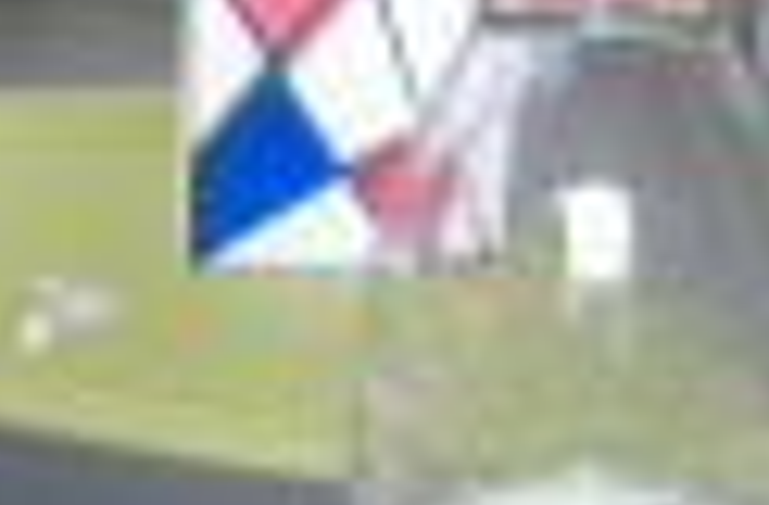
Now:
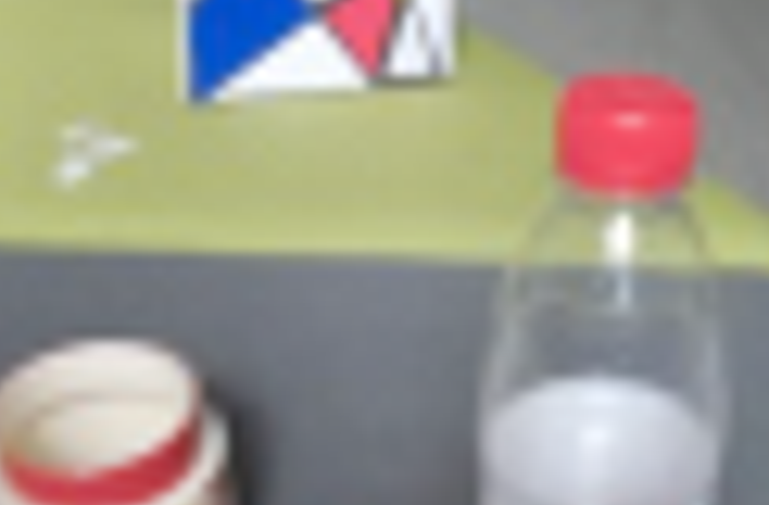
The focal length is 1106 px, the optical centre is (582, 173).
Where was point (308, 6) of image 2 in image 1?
[332, 164]
